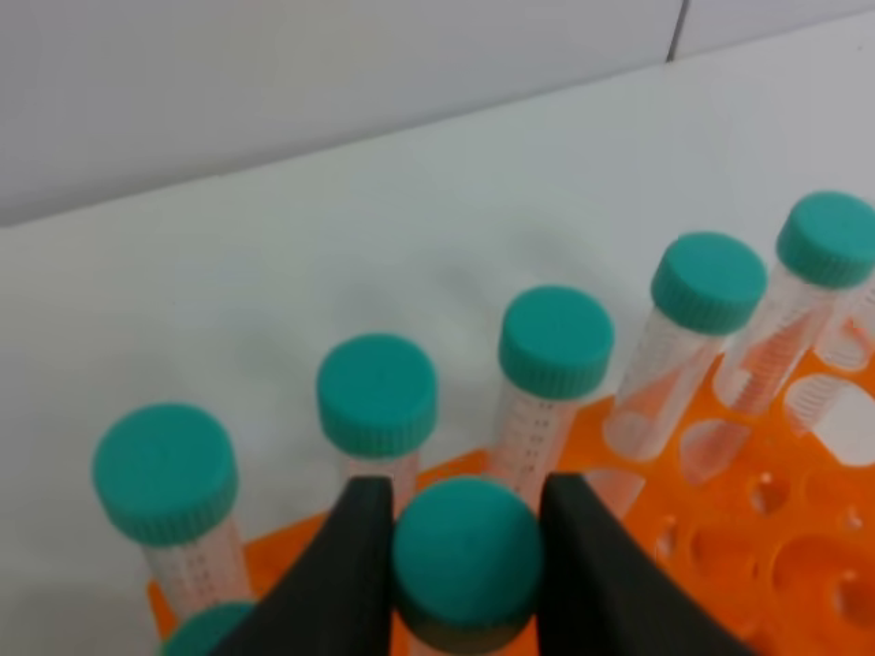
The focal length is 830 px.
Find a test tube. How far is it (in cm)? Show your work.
Pixel: (465, 566)
Endpoints: (393, 566), (542, 566)
Size in pixels = 542 − 393 = 149 px
Real size ≈ 1.9 cm
Distance = focal length × real size ÷ size in pixels = 830 × 1.9 ÷ 149 = 10.6 cm
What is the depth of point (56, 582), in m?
0.238
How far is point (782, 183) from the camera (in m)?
0.385
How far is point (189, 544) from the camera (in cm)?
13.4
